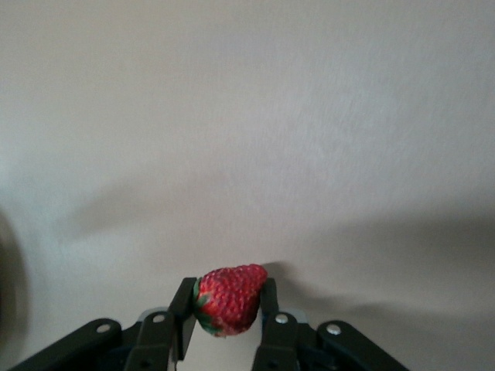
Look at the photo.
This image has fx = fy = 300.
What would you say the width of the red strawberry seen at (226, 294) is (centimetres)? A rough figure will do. I'd put it at 3 cm.
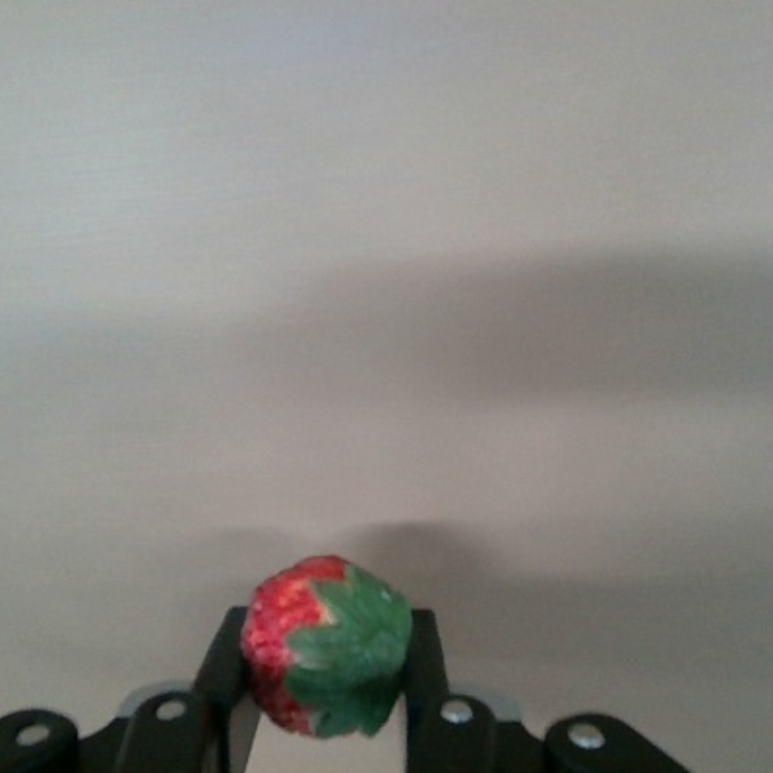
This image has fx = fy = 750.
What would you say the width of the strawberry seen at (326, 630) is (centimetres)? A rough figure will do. I'd put it at 3 cm.
